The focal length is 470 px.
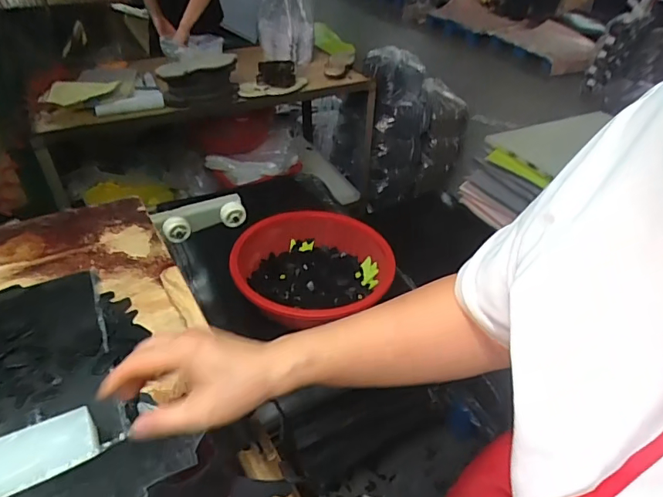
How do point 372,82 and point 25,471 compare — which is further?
point 372,82

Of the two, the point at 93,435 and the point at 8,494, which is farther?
the point at 93,435

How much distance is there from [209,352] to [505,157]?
1637 mm

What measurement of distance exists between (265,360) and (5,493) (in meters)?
0.235

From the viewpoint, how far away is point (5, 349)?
52.6 cm

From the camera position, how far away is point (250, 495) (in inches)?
14.11

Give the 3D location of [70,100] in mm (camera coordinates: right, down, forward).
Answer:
(-734, -416, 1330)

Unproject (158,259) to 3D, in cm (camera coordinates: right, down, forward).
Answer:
(-24.7, 1.6, 67.4)

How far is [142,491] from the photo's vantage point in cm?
37.6

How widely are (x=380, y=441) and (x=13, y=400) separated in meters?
0.913

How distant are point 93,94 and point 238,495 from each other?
130.5 cm

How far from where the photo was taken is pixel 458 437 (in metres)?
1.389

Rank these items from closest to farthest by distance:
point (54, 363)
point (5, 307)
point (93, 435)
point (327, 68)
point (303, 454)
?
point (93, 435)
point (54, 363)
point (5, 307)
point (303, 454)
point (327, 68)

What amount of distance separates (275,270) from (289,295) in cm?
9.3

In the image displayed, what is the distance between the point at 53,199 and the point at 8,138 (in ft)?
0.831

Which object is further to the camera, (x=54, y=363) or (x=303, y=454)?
(x=303, y=454)

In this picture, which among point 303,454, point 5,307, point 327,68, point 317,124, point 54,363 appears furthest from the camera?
point 317,124

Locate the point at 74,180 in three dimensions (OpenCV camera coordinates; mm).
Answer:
(-867, -230, 1595)

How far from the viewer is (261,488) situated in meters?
0.364

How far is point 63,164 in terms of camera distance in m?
1.528

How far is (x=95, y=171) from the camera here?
1.666 metres

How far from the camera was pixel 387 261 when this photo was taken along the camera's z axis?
50.16 inches

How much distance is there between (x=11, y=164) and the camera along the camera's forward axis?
1.416 meters
